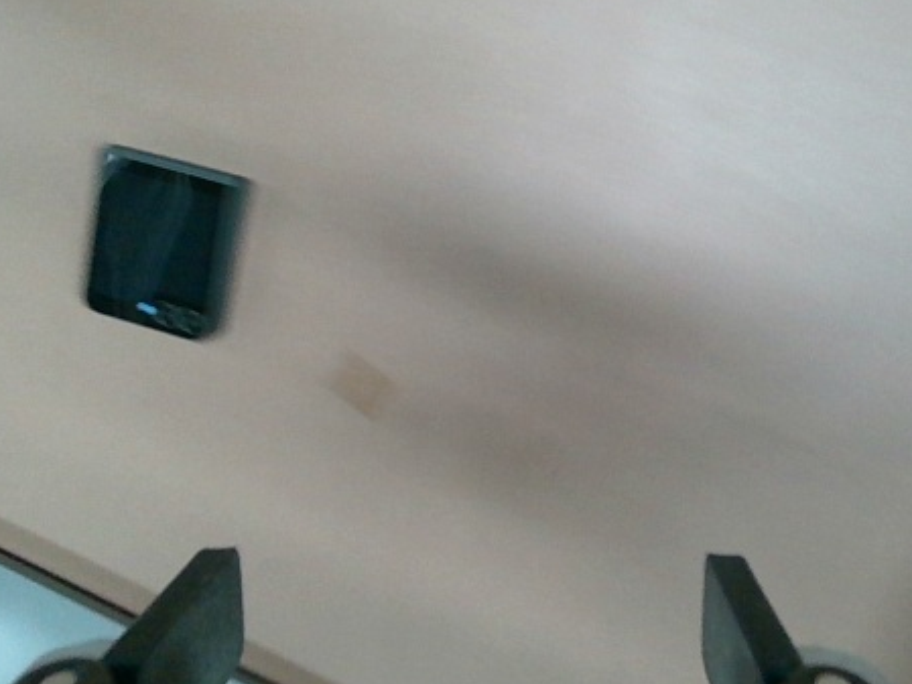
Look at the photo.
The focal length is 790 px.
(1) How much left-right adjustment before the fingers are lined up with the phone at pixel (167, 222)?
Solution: 16.5 cm left
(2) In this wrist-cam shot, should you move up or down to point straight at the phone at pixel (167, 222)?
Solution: Up
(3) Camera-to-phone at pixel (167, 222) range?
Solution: About 38.3 cm
